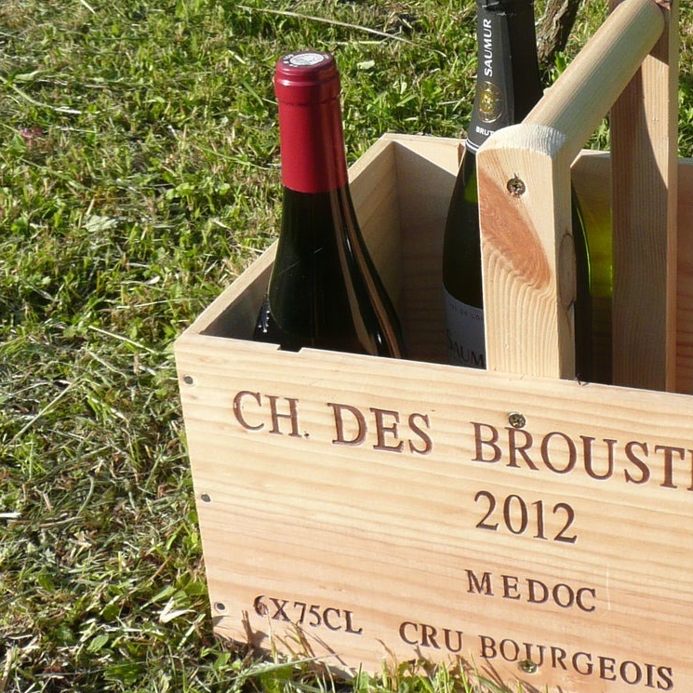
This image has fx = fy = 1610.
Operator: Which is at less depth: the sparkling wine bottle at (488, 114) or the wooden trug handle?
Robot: wooden trug handle
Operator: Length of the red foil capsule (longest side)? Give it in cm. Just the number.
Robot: 6.7
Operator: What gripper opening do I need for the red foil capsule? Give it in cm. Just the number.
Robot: 3.0
